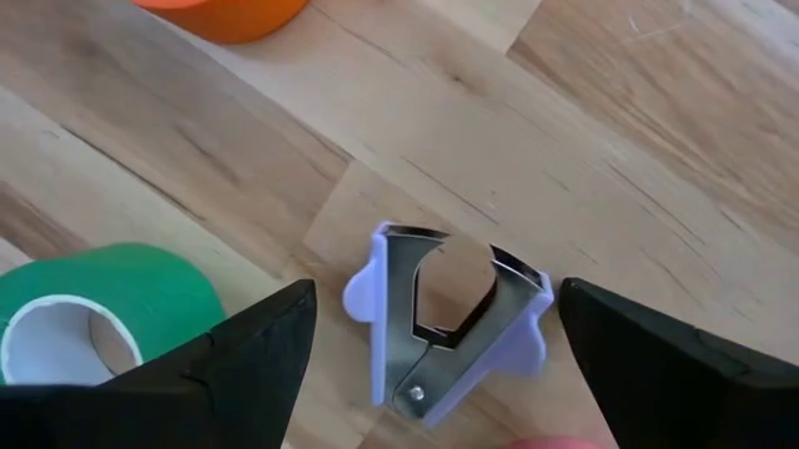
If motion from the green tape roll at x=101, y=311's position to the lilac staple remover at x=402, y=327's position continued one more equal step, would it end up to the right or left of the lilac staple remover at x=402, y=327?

right

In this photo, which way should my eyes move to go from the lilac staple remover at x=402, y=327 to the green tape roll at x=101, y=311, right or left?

left

